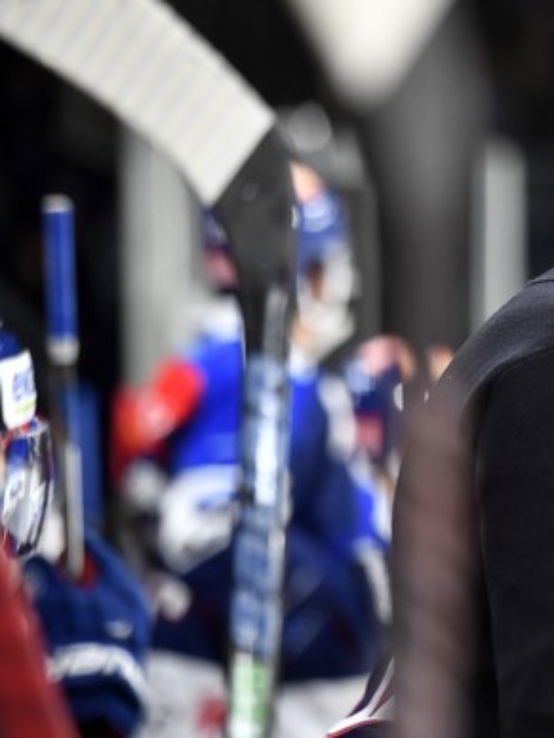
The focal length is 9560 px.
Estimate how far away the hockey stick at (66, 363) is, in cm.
742.7
